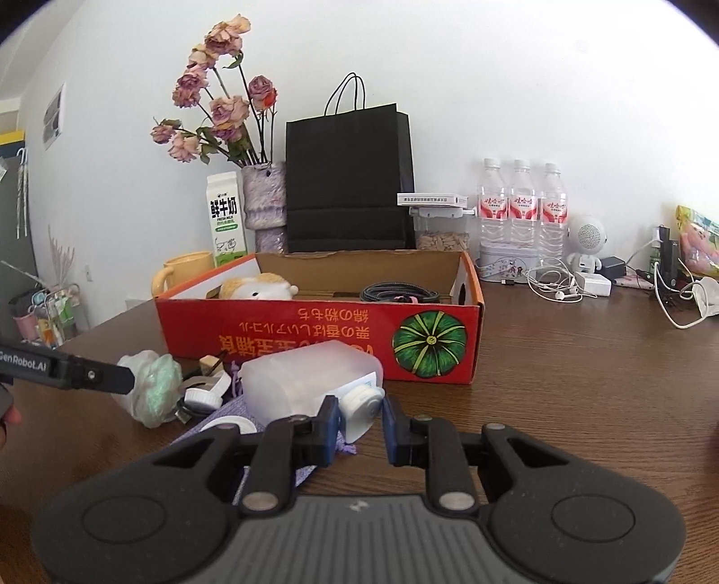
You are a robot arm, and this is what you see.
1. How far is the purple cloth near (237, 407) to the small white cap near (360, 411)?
The real-world distance between the purple cloth near (237, 407) and the small white cap near (360, 411) is approximately 13.2 cm.
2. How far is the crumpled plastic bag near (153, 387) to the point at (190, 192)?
The real-world distance between the crumpled plastic bag near (153, 387) and the point at (190, 192) is approximately 86.3 cm.
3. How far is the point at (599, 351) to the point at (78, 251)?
The real-world distance between the point at (599, 351) and the point at (78, 251) is approximately 202.5 cm.
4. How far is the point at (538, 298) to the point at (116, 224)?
The real-world distance between the point at (538, 298) and the point at (116, 224) is approximately 145.5 cm.
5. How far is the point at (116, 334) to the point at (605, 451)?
The real-world distance between the point at (116, 334) and the point at (605, 451) is approximately 59.8 cm.
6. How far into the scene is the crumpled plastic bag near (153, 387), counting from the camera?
The camera is separated from the crumpled plastic bag near (153, 387) by 22.0 cm.
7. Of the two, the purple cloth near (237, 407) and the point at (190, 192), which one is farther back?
As for the purple cloth near (237, 407) and the point at (190, 192), the farther away is the point at (190, 192).
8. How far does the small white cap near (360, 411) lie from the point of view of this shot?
The camera sees the small white cap near (360, 411) at a depth of 13.3 cm.
